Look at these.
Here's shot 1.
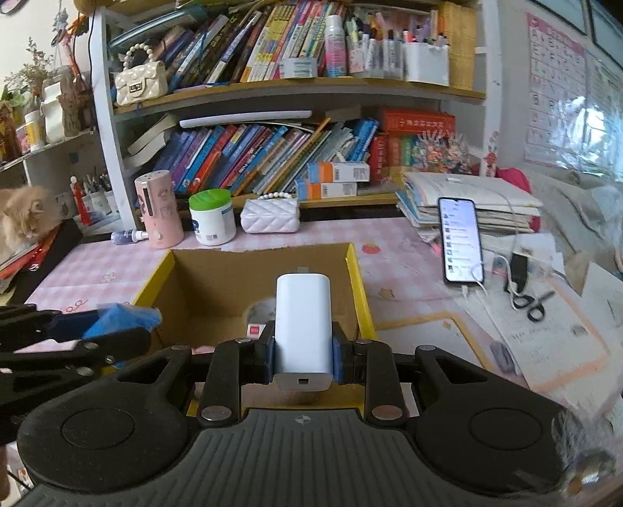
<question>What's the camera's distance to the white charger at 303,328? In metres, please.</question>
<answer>about 0.114 m</answer>
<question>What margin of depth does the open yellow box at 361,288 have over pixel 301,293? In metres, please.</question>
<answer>about 0.151 m</answer>
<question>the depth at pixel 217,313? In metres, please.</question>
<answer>about 0.407 m</answer>
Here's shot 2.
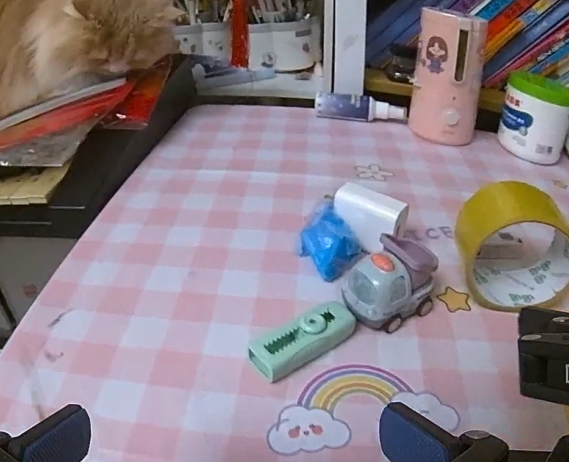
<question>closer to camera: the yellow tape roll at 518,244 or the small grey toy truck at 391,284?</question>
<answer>the small grey toy truck</answer>
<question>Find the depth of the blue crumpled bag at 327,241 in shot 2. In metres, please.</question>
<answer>about 0.313 m</answer>
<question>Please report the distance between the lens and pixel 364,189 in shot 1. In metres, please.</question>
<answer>about 0.708 m</answer>
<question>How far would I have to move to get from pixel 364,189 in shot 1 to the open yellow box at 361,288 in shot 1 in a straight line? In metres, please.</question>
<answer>about 0.490 m</answer>
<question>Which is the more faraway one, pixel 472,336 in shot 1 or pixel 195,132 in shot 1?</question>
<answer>pixel 195,132 in shot 1</answer>
